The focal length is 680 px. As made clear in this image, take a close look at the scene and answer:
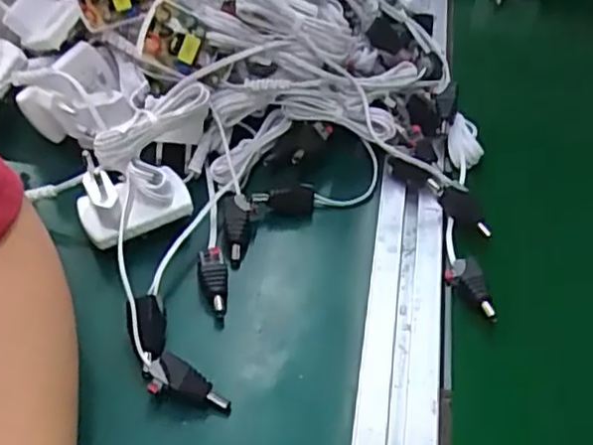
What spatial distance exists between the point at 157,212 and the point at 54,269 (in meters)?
0.082

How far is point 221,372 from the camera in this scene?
0.337 meters

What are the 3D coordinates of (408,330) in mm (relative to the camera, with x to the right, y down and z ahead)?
(61, 59, 369)

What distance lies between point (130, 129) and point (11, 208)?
0.105 metres

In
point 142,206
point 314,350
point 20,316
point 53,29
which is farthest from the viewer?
point 53,29

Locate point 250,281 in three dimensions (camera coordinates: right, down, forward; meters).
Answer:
(-0.026, 0.033, 0.383)

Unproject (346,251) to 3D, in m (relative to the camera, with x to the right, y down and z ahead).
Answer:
(0.029, 0.017, 0.401)

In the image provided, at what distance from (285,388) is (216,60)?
8.31 inches

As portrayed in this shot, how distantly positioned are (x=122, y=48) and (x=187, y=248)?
146mm

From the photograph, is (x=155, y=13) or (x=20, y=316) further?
(x=155, y=13)

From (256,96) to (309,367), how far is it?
18.0 centimetres

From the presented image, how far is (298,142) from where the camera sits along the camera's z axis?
43.7 centimetres

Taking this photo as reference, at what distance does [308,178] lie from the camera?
42.5 centimetres

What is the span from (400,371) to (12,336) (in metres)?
0.184

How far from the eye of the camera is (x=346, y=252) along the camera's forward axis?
400 millimetres

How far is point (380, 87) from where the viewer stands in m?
0.437

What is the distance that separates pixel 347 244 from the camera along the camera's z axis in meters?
0.407

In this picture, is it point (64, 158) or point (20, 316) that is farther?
point (64, 158)

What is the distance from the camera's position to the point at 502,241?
40.0cm

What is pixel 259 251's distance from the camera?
403 millimetres

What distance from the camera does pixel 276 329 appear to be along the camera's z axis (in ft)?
1.166

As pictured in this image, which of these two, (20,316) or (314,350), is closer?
(20,316)

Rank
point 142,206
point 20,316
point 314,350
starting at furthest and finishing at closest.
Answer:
1. point 142,206
2. point 314,350
3. point 20,316
